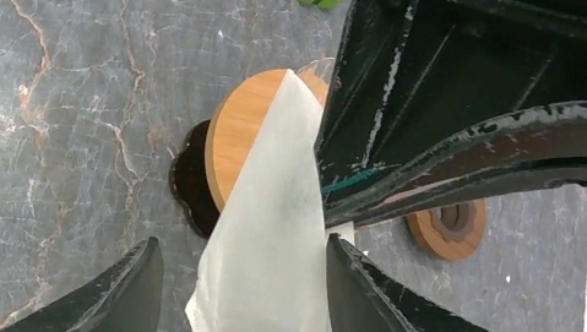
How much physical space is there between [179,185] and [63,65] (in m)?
0.12

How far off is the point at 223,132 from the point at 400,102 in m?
0.17

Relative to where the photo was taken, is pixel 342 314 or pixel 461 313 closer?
pixel 342 314

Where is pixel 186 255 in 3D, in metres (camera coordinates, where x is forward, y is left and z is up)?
(0.378, 0.078, -0.065)

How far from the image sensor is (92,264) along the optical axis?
13.32 inches

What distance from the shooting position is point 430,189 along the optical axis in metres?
0.14

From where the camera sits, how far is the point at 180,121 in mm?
395

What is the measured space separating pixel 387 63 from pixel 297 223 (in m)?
0.06

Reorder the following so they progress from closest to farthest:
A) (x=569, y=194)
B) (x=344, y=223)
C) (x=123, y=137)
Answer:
(x=344, y=223), (x=123, y=137), (x=569, y=194)

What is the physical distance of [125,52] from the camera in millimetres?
380

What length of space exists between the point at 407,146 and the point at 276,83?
20.2cm

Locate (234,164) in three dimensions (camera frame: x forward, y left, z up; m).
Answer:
(0.305, 0.034, 0.001)

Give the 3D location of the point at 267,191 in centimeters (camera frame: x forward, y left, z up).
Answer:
(17.3, 0.9, -0.9)

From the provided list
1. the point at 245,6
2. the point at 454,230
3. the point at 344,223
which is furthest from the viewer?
the point at 454,230

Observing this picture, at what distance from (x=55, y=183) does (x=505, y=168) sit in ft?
0.96

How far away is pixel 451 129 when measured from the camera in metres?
0.13

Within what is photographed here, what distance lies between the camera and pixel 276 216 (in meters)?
0.17

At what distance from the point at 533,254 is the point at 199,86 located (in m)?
0.43

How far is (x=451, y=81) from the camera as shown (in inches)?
5.26

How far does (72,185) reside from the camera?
34.1cm

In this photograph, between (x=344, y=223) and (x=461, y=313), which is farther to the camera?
(x=461, y=313)

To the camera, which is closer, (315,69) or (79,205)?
(79,205)

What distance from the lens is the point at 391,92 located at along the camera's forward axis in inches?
5.71
